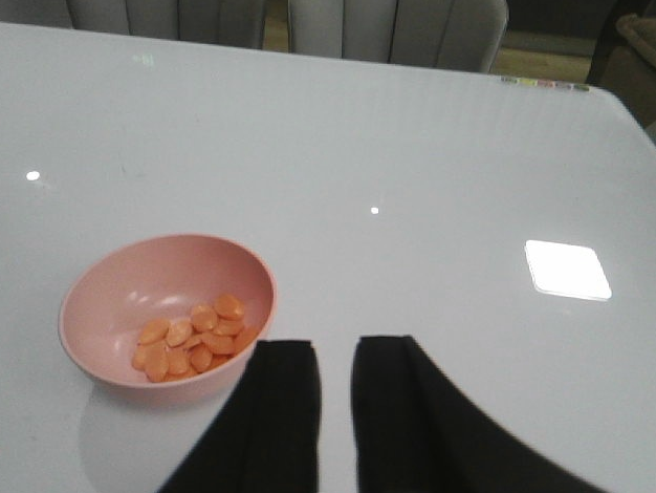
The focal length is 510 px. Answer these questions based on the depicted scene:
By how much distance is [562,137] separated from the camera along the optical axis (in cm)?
67.0

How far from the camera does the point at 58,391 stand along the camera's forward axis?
345 millimetres

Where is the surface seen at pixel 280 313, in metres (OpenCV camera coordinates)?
(-0.038, 0.052, 0.407)

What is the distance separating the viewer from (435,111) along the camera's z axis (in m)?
0.70

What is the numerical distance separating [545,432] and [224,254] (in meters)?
0.26

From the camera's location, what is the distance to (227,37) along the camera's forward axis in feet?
4.01

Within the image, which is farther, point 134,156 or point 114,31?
point 114,31

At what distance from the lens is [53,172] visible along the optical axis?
53.2cm

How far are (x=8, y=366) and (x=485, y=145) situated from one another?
544 mm

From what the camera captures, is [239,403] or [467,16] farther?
[467,16]

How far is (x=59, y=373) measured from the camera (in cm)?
35.5

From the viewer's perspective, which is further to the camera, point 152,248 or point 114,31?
point 114,31

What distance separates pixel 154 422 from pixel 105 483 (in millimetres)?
43

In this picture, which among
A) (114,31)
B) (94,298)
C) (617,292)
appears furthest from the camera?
(114,31)

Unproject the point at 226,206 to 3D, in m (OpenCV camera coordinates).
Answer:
(-0.100, -0.040, 0.511)

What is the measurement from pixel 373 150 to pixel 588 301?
0.938ft

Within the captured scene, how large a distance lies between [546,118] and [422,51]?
1.845 ft

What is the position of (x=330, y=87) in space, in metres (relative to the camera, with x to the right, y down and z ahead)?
(0.004, -0.229, 0.742)

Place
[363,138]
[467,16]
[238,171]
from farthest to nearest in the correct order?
[467,16] → [363,138] → [238,171]

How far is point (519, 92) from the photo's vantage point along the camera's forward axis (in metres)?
0.77

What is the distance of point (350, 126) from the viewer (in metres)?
0.66

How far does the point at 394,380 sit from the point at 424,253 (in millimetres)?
394

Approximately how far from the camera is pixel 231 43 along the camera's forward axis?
4.019ft
